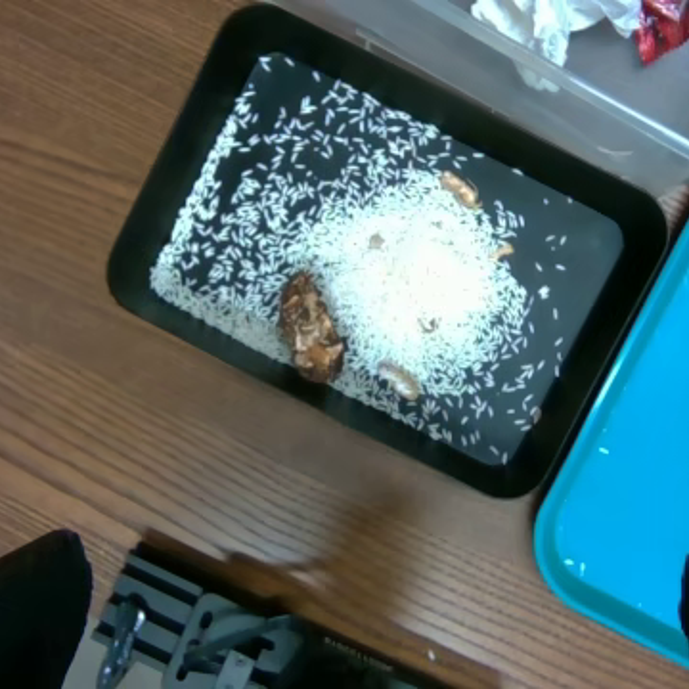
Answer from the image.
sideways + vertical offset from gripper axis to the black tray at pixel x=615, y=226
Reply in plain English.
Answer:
Move 13.5 cm to the right and 2.6 cm down.
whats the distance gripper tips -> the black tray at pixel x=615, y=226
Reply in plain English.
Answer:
32.3 cm away.
